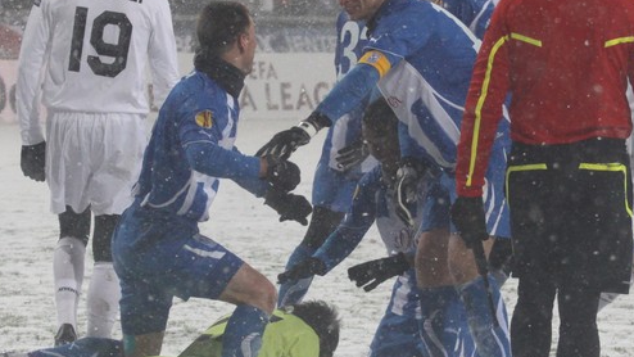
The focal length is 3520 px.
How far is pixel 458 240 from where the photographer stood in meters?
11.3

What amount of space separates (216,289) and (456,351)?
1289 mm

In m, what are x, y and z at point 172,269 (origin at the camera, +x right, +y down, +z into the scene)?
(-0.47, 0.30, 11.53)

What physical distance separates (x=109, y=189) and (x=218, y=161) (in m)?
3.76

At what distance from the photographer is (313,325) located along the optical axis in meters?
13.2

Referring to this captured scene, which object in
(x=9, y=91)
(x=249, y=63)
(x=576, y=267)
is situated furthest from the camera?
(x=9, y=91)

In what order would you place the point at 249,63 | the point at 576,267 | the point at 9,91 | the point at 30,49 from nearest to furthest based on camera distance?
1. the point at 576,267
2. the point at 249,63
3. the point at 30,49
4. the point at 9,91

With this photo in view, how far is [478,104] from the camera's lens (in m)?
9.71

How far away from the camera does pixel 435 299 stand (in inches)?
482

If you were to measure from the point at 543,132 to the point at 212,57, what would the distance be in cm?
230

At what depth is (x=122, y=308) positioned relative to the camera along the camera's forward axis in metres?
12.0

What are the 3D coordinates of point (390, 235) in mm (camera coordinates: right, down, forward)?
(285, 221, 13597)

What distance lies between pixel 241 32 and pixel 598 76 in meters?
2.36

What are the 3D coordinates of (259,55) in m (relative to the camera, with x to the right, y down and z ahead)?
(-0.82, -1.76, 50.68)

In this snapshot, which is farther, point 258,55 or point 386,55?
point 258,55

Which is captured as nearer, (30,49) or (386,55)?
(386,55)

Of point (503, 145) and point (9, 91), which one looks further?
point (9, 91)

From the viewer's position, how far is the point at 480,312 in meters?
11.5

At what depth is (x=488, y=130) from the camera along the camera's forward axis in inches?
380

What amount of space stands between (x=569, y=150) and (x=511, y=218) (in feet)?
0.93

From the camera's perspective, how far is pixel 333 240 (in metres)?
13.9

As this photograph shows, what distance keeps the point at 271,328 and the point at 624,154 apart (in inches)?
93.5

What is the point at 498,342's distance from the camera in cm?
1169
